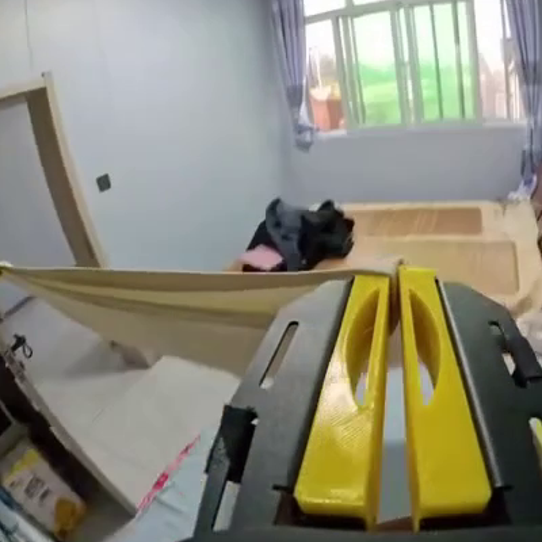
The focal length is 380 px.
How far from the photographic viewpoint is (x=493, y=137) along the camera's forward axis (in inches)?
133.93

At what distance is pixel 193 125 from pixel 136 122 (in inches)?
24.92

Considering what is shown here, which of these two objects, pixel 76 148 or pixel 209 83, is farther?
pixel 209 83

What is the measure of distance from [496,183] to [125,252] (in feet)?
12.474

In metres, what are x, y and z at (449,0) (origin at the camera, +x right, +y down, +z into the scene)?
(1.643, -2.948, 3.121)

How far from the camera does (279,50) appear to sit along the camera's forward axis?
167.75 inches

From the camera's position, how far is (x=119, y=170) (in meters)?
3.206

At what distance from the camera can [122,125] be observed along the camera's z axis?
10.304ft

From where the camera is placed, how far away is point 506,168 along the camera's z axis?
3.419 m

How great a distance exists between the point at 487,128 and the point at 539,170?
2.481 ft

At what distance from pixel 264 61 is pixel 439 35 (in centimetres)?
202.8

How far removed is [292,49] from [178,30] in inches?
58.85

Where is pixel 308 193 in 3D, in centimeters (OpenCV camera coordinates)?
(45.2, -100.8, 485.7)

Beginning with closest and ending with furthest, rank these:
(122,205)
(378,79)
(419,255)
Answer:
(419,255), (122,205), (378,79)

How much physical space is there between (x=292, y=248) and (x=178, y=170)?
147.2 centimetres

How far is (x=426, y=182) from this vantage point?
3981 millimetres

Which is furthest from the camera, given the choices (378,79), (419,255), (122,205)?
(378,79)

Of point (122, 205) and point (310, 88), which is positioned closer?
point (122, 205)

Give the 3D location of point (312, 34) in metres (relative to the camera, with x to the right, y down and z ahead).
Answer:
(0.313, -2.824, 4.075)

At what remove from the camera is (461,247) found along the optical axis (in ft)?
8.944

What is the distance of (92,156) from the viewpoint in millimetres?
3000

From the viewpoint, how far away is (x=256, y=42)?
407.0 centimetres
